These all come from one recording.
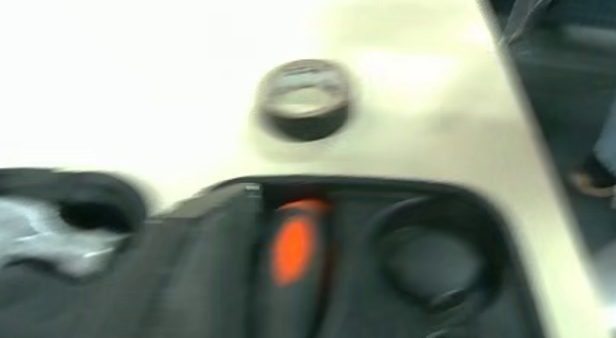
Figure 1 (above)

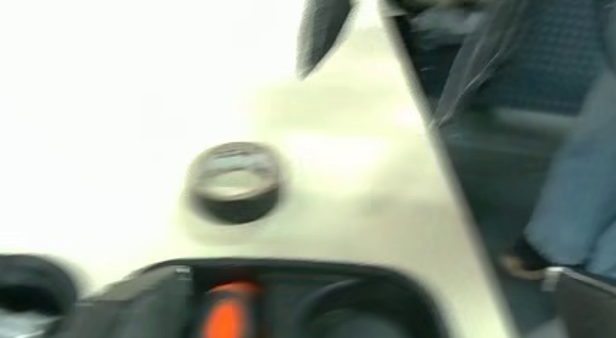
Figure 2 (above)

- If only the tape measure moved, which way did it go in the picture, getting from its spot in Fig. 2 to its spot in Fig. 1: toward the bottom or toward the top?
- Toward the top
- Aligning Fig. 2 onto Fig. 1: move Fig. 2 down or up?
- Up
